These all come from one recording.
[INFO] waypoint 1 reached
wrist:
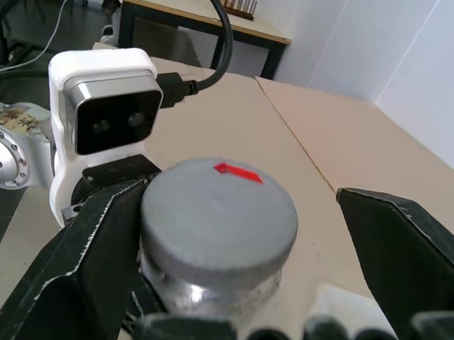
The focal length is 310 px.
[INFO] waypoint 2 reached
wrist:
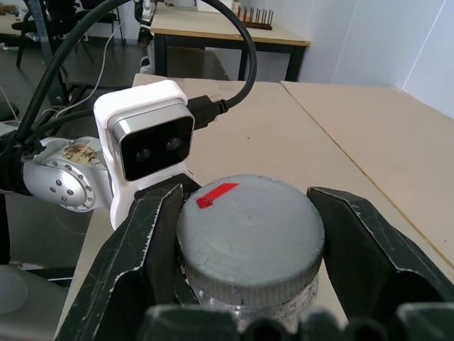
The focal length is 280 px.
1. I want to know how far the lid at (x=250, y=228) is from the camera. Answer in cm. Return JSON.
{"estimate_cm": 8.4}
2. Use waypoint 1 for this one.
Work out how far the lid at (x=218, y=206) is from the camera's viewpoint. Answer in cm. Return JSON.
{"estimate_cm": 8.7}
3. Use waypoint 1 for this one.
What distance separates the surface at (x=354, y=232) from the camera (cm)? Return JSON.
{"estimate_cm": 9.3}
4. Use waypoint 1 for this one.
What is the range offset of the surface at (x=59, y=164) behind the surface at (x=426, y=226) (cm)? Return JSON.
{"estimate_cm": 8.2}
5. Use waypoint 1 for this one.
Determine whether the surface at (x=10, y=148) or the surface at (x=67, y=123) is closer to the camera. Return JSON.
{"estimate": "surface at (x=67, y=123)"}
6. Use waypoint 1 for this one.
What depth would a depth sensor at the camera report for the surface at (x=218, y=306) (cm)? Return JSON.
{"estimate_cm": 8.8}
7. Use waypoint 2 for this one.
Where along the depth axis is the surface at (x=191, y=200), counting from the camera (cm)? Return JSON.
{"estimate_cm": 9.7}
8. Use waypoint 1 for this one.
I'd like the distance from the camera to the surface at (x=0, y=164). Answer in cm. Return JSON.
{"estimate_cm": 21.7}
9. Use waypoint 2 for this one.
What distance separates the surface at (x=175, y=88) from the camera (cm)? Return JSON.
{"estimate_cm": 14.8}
